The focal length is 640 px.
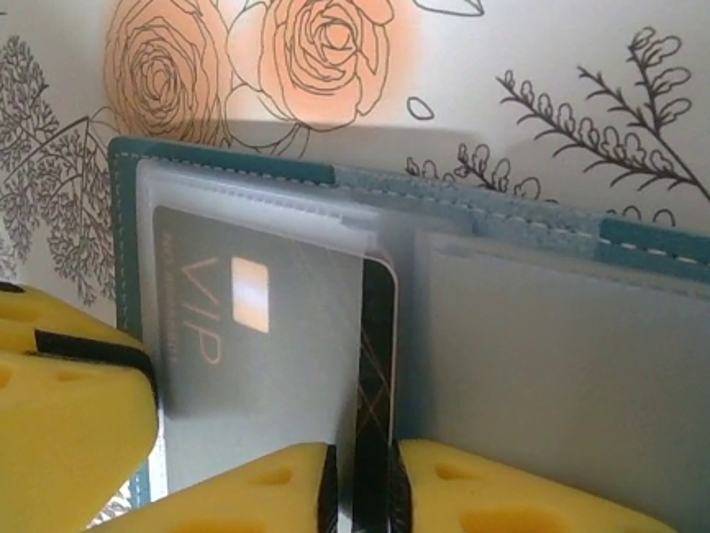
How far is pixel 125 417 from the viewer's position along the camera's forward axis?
0.112m

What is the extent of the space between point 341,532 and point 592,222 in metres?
0.062

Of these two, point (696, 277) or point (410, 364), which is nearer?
point (696, 277)

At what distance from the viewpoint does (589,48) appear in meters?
0.075

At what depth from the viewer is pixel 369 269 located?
3.44 inches

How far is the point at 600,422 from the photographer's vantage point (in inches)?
2.92

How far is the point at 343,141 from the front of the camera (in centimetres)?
10.0

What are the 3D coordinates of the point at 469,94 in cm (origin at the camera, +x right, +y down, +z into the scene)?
(1.6, -2.3, 8.5)

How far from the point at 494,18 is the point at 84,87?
0.324ft

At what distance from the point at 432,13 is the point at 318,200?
3.0 centimetres

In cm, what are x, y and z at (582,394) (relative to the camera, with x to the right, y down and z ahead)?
(2.6, 1.5, 7.4)

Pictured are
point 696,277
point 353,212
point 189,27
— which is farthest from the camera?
point 189,27

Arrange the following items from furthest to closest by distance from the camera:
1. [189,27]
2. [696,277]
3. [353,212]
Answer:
[189,27]
[353,212]
[696,277]

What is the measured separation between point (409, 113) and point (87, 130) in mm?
86

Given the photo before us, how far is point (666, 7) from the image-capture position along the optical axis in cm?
6.9

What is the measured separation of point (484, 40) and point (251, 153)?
0.154 feet

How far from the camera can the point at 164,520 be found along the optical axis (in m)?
0.070

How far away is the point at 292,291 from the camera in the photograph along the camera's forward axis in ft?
0.319

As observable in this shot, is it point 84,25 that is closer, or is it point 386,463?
point 386,463

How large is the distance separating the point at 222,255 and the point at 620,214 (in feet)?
0.200

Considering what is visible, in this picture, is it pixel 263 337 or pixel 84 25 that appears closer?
pixel 263 337

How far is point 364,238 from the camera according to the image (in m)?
0.087

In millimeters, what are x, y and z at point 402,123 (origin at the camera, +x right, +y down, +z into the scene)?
(7, -21, 93)
